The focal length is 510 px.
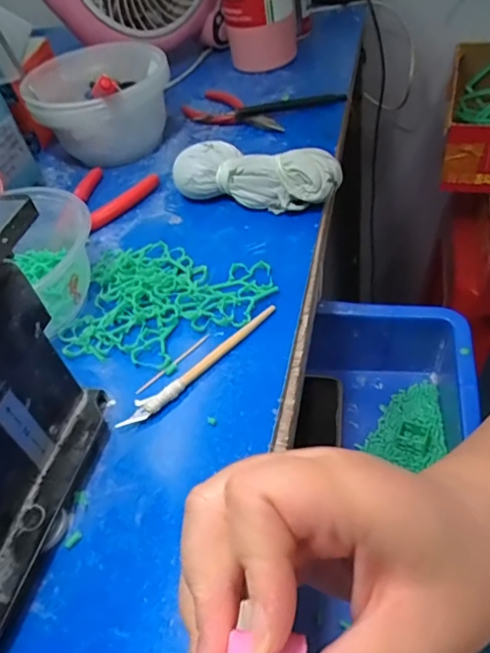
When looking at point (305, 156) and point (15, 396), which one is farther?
point (305, 156)

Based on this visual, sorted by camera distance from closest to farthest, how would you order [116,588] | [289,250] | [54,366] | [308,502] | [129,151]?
1. [308,502]
2. [116,588]
3. [54,366]
4. [289,250]
5. [129,151]

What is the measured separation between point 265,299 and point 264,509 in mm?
216

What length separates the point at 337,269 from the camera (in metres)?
1.028

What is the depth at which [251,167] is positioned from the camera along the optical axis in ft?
1.298

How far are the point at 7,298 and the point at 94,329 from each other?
0.116 meters

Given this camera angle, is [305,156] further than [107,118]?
No

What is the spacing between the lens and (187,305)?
34.8 centimetres

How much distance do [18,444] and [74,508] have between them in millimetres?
47

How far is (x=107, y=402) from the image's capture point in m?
0.310

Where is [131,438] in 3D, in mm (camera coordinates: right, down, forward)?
(-64, 63, 291)

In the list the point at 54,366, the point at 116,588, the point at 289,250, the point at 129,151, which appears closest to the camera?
the point at 116,588

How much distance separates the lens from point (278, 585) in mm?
136

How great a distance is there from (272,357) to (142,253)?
0.484 feet

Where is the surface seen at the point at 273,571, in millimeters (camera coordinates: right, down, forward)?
(8, 65, 137)

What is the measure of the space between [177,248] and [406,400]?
8.97 inches

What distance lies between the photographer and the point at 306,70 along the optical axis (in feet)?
1.895

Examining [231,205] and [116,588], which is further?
[231,205]

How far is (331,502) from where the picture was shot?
14.3 centimetres

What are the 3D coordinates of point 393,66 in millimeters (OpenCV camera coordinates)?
(213, -374, 740)

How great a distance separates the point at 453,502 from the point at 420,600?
0.128ft

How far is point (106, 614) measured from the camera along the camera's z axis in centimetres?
23.2

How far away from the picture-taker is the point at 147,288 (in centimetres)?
35.8
